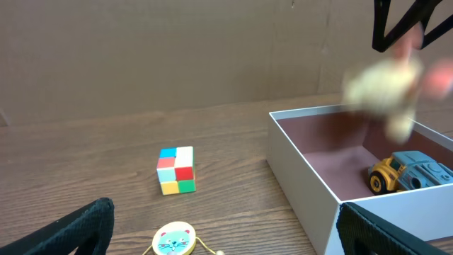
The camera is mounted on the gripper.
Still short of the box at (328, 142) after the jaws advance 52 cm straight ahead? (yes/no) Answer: No.
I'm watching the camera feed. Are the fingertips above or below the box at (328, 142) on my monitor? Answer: Below.
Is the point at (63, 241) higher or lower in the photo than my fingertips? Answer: Lower.
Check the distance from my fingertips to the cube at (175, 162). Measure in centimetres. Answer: 24.1
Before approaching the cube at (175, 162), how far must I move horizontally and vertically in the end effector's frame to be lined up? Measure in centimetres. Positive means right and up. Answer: (-7.3, -11.4)
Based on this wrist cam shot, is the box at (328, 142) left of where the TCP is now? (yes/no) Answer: No.
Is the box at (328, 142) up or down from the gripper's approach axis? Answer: down
